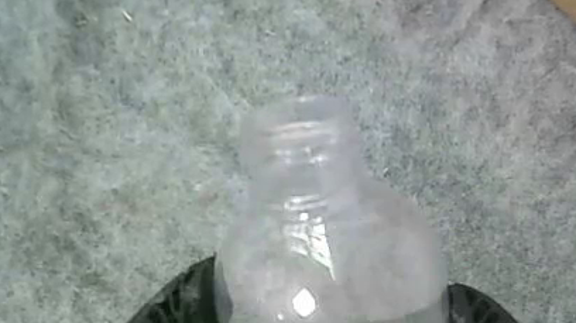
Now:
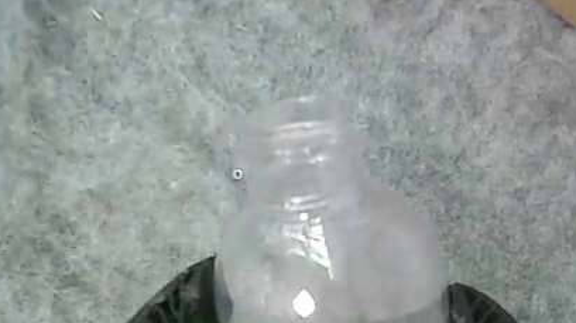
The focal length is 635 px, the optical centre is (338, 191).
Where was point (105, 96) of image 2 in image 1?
[132, 97]
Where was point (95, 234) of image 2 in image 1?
[117, 234]
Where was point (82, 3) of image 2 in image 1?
[113, 3]
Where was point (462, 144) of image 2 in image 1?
[484, 155]
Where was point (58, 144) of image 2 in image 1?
[84, 143]
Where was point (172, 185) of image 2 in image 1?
[197, 187]
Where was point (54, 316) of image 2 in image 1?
[74, 314]
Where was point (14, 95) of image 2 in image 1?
[43, 92]
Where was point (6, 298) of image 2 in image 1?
[27, 294]
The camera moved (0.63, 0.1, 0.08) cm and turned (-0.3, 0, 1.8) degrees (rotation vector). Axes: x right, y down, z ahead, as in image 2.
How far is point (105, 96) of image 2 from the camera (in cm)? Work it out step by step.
Match in image 1: (132, 97)
Lens distortion: small
Without the rotation = (132, 97) rotated by (0.3, 0, -1.8) degrees = (129, 100)
Parallax in x = 129 - 105 = 24 px
Pixels from centre = 129 - 338 = -209 px
Depth = (focal length * move right - pixels from centre * move ahead) / parallax = (635 * 0.63 - (-209) * 0.08) / 24 = (400.05 - (-16.72)) / 24 = 416.77 / 24 = 17.4 cm
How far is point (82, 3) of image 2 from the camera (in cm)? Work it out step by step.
Match in image 1: (113, 3)
Lens distortion: small
Without the rotation = (113, 3) rotated by (0.3, 0, -1.8) degrees = (107, 7)
Parallax in x = 107 - 82 = 25 px
Pixels from centre = 107 - 338 = -231 px
Depth = (focal length * move right - pixels from centre * move ahead) / parallax = (635 * 0.63 - (-231) * 0.08) / 25 = (400.05 - (-18.48)) / 25 = 418.53 / 25 = 16.7 cm
